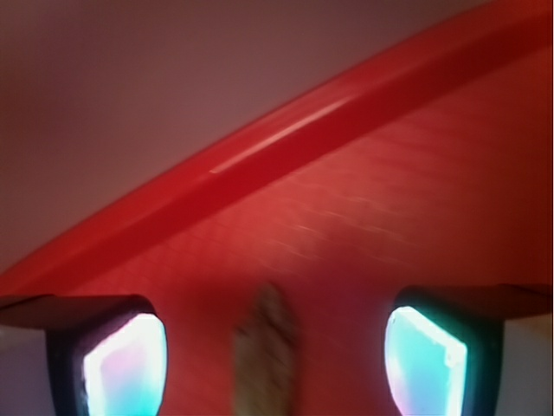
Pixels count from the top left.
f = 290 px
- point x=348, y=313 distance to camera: 111 millimetres
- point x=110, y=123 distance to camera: 143 millimetres
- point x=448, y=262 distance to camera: 104 millimetres
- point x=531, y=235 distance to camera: 98 millimetres
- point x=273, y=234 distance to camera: 121 millimetres
